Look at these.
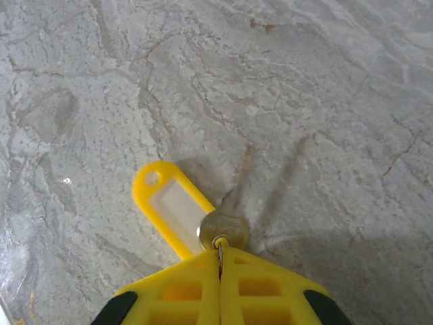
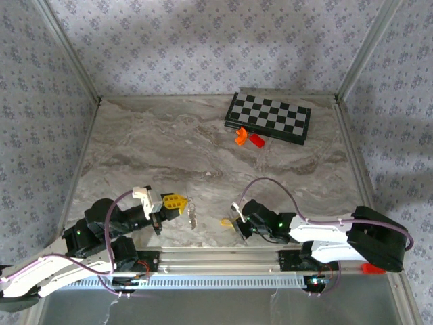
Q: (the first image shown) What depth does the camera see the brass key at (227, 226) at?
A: The depth is 9.8 cm.
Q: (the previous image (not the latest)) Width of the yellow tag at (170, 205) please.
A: About 2.2 cm, judging by the image.
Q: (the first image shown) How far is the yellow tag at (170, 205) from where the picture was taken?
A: It's roughly 10.5 cm from the lens.
